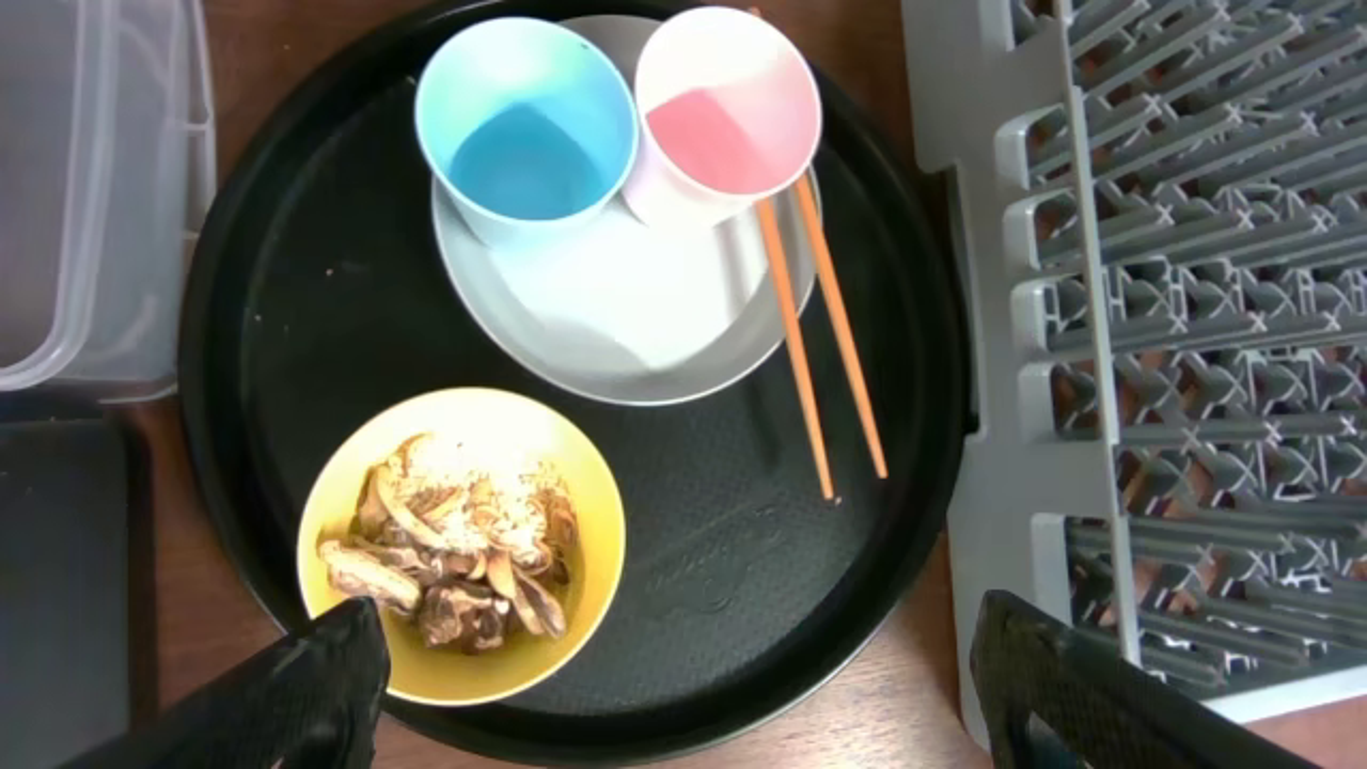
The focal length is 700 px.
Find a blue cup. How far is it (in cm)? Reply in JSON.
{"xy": [524, 110], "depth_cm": 27.9}
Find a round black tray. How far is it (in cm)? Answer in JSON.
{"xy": [330, 330], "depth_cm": 30.2}
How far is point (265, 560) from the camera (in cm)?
27.4
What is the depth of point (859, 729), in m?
0.361
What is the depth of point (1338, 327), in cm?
40.9
